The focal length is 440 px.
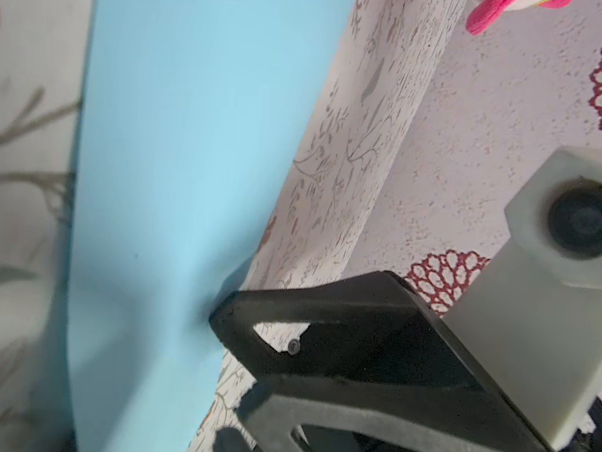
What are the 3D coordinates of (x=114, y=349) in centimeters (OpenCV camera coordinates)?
(-4.0, 2.5, 8.7)

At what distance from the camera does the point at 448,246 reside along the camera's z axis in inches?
29.35

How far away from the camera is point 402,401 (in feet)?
0.46

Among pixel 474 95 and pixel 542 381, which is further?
pixel 474 95

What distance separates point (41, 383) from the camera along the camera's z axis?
6.6 cm

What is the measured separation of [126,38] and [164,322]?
0.07 m

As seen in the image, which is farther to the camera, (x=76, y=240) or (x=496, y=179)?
(x=496, y=179)

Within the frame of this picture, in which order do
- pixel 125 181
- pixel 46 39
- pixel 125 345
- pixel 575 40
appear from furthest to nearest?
1. pixel 575 40
2. pixel 125 345
3. pixel 125 181
4. pixel 46 39

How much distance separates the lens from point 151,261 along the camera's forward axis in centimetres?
8.7

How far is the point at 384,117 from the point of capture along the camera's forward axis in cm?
36.3

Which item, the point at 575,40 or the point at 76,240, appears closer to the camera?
the point at 76,240

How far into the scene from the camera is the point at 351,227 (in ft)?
1.68

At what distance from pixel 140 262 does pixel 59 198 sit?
3.1cm

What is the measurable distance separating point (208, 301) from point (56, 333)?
73 mm

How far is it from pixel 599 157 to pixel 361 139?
0.501ft

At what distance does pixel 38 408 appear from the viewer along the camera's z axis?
0.07 m

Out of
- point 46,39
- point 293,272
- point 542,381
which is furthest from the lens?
point 293,272

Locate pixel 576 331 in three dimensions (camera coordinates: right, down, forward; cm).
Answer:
(7.8, 2.9, 16.8)

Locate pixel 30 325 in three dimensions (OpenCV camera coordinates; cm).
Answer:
(-4.0, 1.4, 5.8)

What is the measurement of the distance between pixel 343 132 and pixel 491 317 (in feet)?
0.32

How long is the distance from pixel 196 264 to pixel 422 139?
0.67m

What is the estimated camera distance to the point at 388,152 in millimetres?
544

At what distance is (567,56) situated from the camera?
0.71 metres
